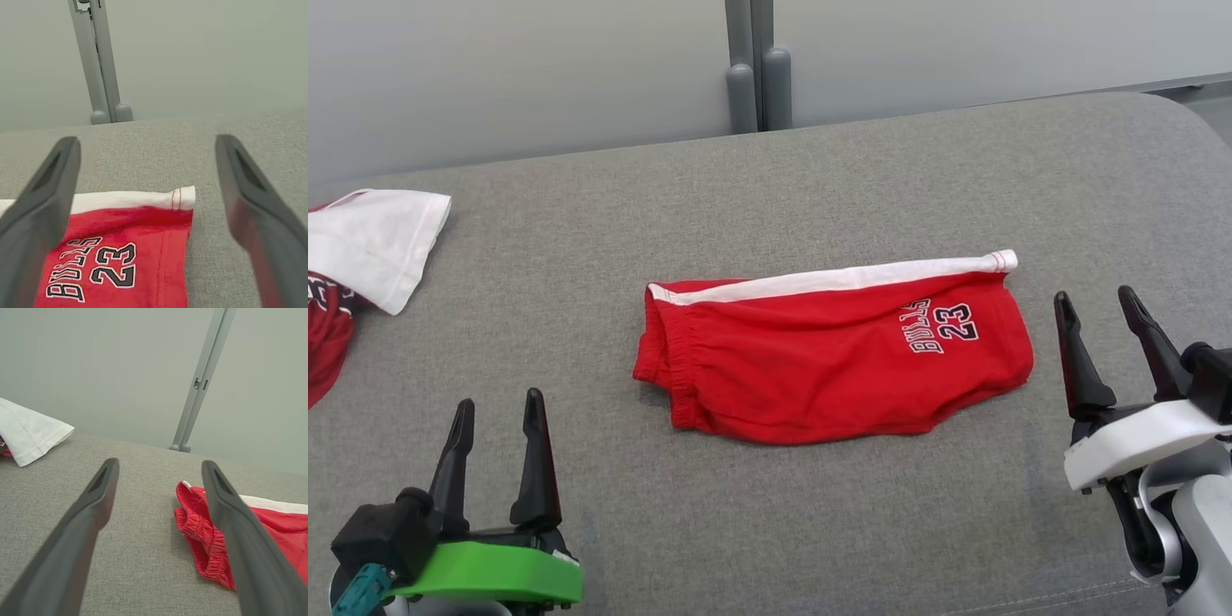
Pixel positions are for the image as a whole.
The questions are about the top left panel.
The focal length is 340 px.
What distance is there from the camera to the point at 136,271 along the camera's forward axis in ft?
0.763

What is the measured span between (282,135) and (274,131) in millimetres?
13

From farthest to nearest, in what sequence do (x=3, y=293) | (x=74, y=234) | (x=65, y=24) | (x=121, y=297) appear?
(x=65, y=24) → (x=74, y=234) → (x=121, y=297) → (x=3, y=293)

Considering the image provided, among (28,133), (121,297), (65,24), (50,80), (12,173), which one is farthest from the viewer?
(50,80)

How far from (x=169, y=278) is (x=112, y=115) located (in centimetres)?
60.9

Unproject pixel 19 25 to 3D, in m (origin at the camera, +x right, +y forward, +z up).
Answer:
(-0.272, 0.661, 0.262)

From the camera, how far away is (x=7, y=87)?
0.733m

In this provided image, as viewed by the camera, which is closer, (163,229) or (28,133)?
(163,229)

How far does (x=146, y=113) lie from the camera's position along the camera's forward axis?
79.2cm

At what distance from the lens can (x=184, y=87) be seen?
76.1 centimetres

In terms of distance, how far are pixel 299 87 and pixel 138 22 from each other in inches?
15.18

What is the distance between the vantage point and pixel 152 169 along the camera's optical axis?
35.4 cm

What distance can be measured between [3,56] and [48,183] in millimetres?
708

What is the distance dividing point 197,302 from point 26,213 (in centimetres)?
18.7

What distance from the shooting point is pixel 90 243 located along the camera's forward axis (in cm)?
26.3

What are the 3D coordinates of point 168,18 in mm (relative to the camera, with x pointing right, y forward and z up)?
(32, 676, 276)

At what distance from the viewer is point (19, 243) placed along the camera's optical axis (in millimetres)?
70

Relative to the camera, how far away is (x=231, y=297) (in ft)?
0.770

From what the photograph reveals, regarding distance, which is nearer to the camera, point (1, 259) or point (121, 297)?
point (1, 259)

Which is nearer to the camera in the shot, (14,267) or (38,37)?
(14,267)

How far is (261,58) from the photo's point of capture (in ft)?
2.389

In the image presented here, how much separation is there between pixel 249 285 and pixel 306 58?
63.0 centimetres

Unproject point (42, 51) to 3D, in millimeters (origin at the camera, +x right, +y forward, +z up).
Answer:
(-232, 692, 215)
